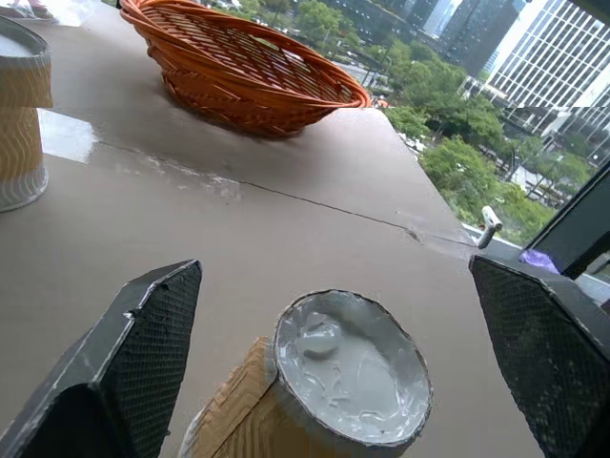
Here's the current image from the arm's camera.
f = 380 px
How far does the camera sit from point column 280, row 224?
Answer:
11.5in
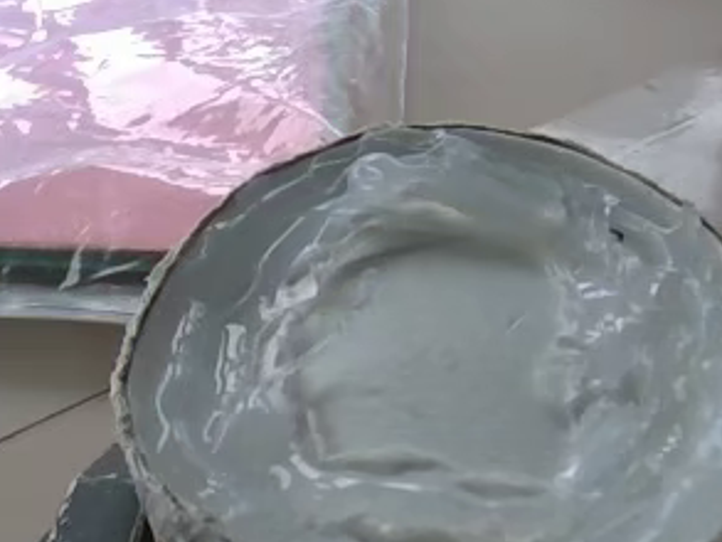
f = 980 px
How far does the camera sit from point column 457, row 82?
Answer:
11.5in
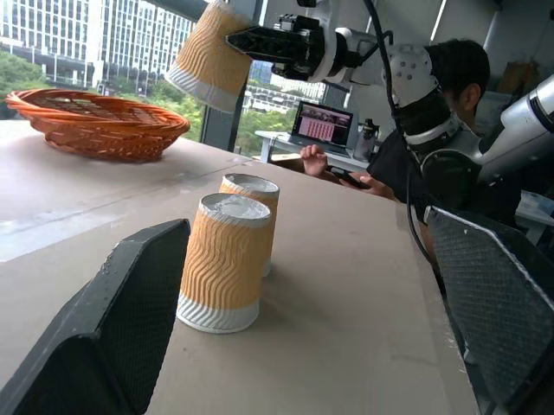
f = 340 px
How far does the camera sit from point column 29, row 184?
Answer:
15.9in
